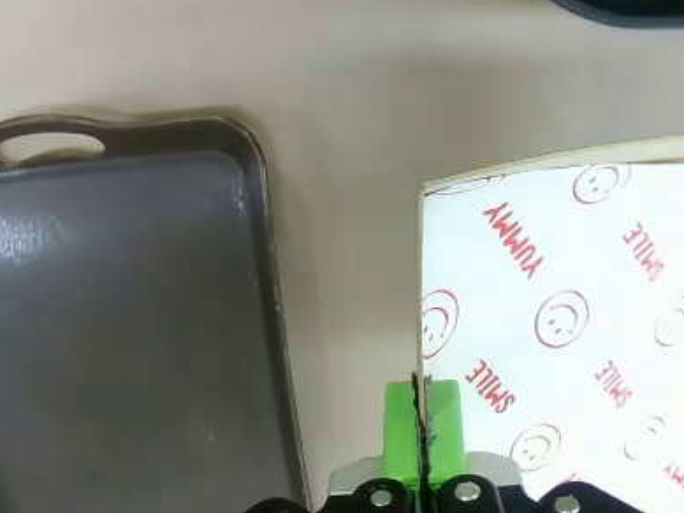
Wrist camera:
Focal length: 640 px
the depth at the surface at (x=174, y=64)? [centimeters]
~35.3 cm

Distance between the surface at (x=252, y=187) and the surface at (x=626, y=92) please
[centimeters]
~22.4 cm

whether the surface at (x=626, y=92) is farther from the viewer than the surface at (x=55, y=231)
No

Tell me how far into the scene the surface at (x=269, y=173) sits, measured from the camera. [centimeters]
~36.4 cm

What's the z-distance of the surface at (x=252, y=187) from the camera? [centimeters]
~36.3 cm

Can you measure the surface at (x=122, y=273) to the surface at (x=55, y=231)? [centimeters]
~5.4 cm

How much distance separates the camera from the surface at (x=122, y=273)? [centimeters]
~38.5 cm

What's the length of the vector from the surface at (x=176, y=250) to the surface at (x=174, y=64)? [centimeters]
~11.1 cm

